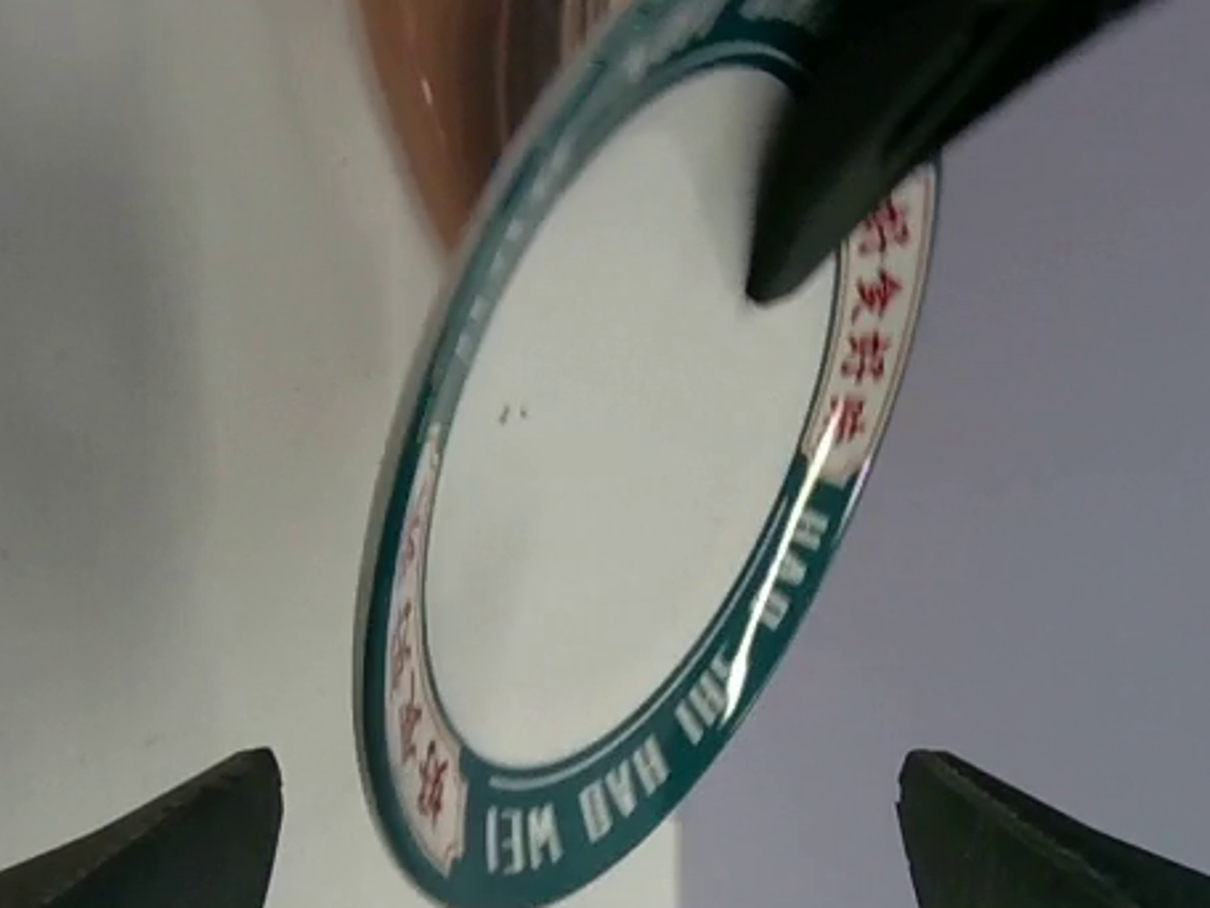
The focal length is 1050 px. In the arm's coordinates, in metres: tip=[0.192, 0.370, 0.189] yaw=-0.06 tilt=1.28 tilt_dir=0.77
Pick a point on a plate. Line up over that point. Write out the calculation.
Plate: pixel (630, 457)
Where the gripper would land: (370, 755)
Offset right in the picture ≈ 0.083 m
Offset up in the picture ≈ 0.052 m
Picture right, in the arm's axes = (cos(yaw), sin(yaw)) = (cos(-0.06), sin(-0.06)) = (0.998, -0.060)
Picture up, in the arm's axes = (-sin(yaw), cos(yaw)) = (0.060, 0.998)
Move = offset right * picture right + offset up * picture up = 0.083 * (0.998, -0.060) + 0.052 * (0.060, 0.998) = (0.086, 0.047) m
Target = tip + move = (0.192, 0.370) + (0.086, 0.047) = (0.278, 0.417) m
Length of the move = sqrt(0.086^2 + 0.047^2) = 0.098 m
Lined up before the move (within 0.02 m)? 0.098 >= 0.02, so no
